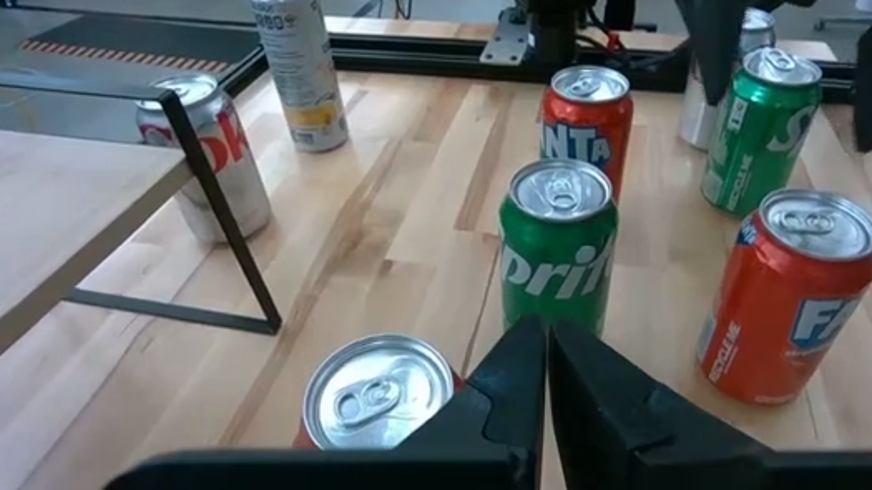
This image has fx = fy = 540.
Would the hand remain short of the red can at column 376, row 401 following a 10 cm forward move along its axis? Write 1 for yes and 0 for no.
0
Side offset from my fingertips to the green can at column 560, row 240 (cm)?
right 2.2 cm
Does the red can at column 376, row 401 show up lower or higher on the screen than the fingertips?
lower
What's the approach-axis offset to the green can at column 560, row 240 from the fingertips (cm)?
approx. 16.0 cm
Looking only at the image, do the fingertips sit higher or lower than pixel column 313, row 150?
lower
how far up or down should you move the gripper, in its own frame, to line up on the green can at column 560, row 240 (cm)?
down 3.6 cm
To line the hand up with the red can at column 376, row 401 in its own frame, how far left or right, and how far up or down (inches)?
left 2.1 in, down 2.5 in
